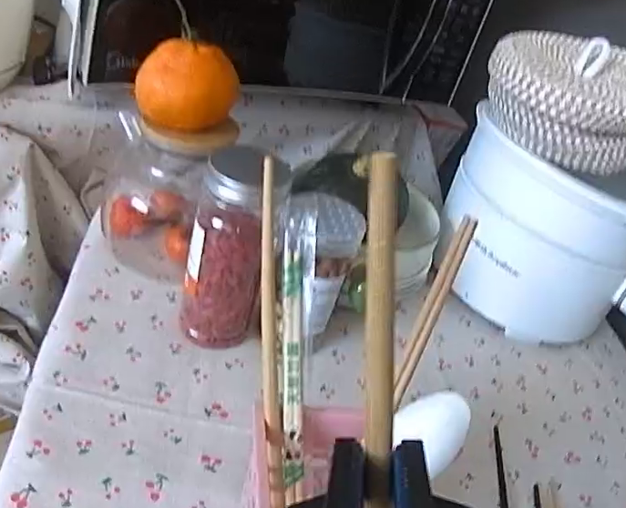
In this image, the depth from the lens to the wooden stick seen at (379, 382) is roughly 5.0 in.
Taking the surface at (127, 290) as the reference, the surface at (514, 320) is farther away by 2.8 in.
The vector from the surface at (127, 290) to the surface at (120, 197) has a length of 3.3 in.
